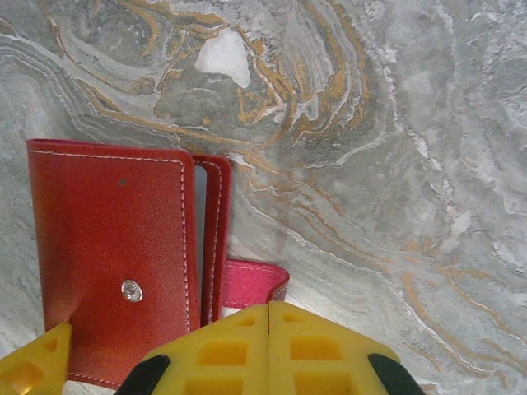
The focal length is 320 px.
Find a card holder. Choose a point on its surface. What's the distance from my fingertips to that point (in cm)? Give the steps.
Where the fingertips would meet: at (268, 319), depth ≈ 9.3 cm
Card holder: at (114, 206), depth ≈ 11.1 cm
Ahead = object depth − fingertip depth = 11.1 − 9.3 = 1.8 cm
Right of the fingertips ≈ -5.3 cm
Down from the fingertips ≈ -3.3 cm
Total distance = √(ahead² + right² + down²) = √(1.8² + (-5.3)² + (-3.3)²) = 6.5 cm
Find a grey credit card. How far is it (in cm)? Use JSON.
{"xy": [200, 174], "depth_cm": 11.5}
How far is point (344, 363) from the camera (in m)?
0.061
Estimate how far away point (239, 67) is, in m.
0.117
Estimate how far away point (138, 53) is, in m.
0.121
